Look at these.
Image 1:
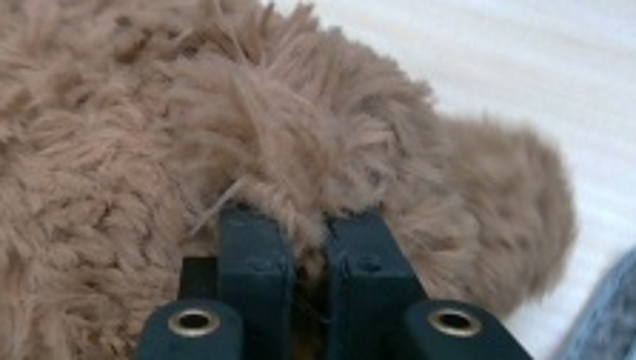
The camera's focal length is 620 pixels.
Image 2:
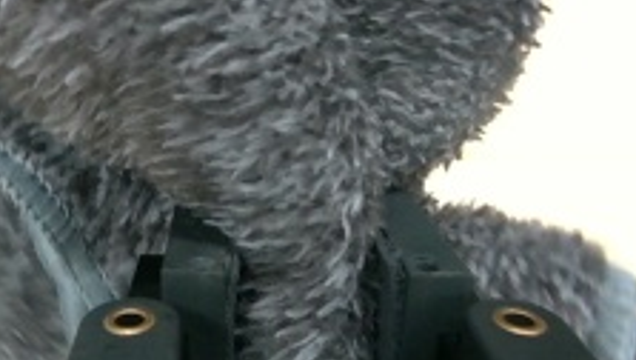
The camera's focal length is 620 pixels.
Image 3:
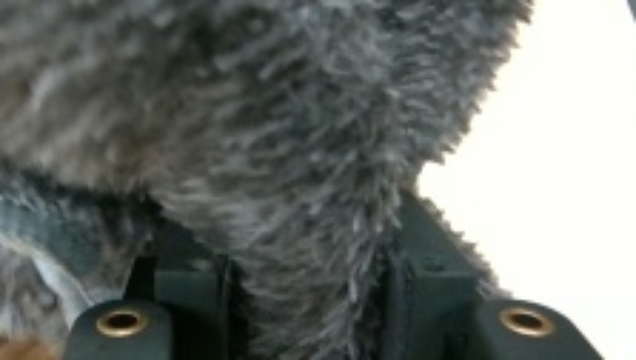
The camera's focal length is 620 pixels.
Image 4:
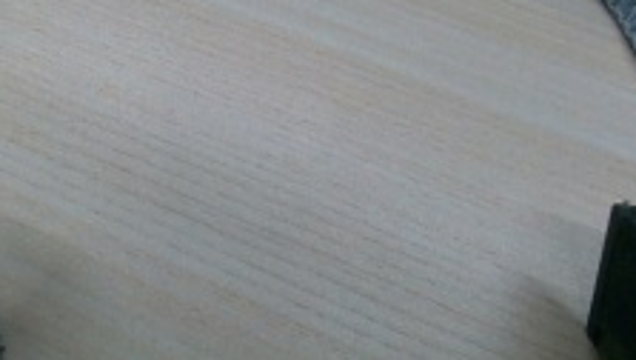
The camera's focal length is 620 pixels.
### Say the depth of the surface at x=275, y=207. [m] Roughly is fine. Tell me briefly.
The depth is 0.11 meters.

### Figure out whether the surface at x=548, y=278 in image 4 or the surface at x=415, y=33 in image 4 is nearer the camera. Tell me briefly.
It's the surface at x=548, y=278 in image 4.

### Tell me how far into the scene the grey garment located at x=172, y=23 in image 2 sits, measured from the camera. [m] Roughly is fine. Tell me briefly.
Around 0.07 meters.

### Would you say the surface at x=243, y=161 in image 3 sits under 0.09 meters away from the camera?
Yep.

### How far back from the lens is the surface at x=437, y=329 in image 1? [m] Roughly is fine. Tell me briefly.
Approximately 0.07 meters.

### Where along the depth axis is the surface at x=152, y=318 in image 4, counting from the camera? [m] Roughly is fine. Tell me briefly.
Close to 0.10 meters.

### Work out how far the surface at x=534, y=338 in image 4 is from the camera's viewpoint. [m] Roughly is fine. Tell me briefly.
The camera is 0.10 meters from the surface at x=534, y=338 in image 4.

